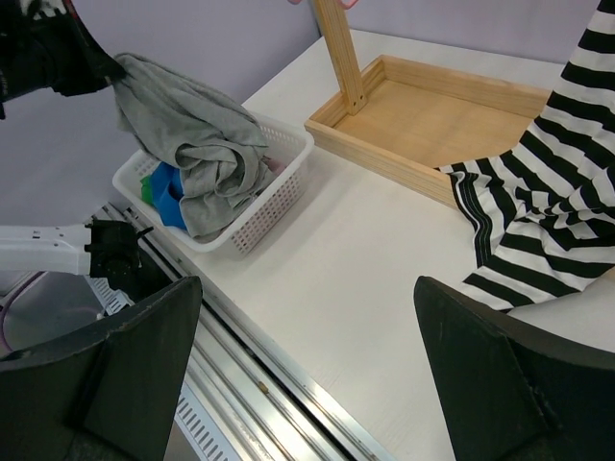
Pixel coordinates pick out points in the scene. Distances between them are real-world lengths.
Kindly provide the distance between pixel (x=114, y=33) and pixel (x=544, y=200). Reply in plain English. That's roughly 31.4 in.
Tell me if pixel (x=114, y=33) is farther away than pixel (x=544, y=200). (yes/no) Yes.
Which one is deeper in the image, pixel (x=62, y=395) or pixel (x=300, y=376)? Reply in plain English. It's pixel (x=300, y=376).
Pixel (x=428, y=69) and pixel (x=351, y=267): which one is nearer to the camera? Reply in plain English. pixel (x=351, y=267)
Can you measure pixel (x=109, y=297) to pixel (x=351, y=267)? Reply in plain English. About 17.9 in, straight-line.
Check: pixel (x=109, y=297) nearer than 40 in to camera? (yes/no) Yes.
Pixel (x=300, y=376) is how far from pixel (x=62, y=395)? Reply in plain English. Approximately 18.2 in.
